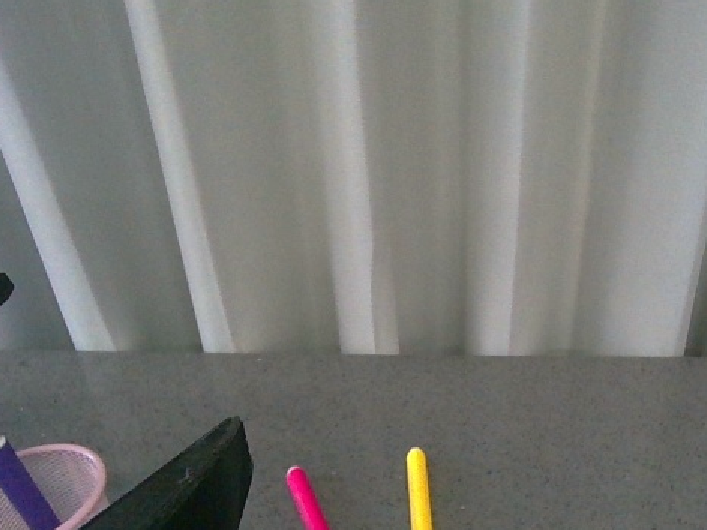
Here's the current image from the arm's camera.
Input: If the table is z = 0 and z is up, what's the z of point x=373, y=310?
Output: 0.056 m.
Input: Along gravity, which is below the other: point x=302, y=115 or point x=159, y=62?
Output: Point x=302, y=115.
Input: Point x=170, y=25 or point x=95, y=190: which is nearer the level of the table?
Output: Point x=95, y=190.
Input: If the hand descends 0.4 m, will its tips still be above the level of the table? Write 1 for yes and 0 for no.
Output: 0.
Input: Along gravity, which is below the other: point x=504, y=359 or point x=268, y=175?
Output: Point x=504, y=359.
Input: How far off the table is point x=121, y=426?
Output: 0.000 m.
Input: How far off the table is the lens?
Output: 0.364 m.
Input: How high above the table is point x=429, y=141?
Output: 0.219 m.
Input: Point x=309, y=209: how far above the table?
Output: 0.148 m.
